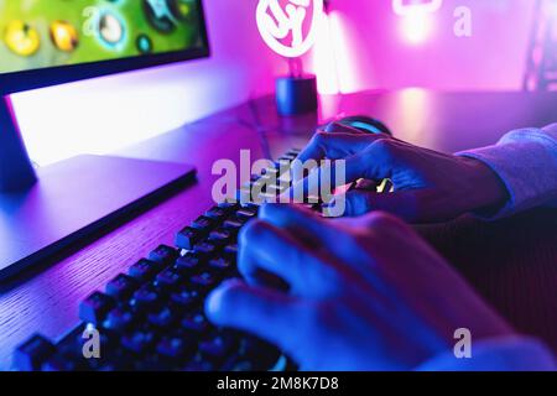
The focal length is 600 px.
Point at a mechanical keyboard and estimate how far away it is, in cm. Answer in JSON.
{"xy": [165, 308], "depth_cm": 44.5}
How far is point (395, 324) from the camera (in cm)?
39.3
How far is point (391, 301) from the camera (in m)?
0.40
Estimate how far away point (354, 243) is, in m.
0.43
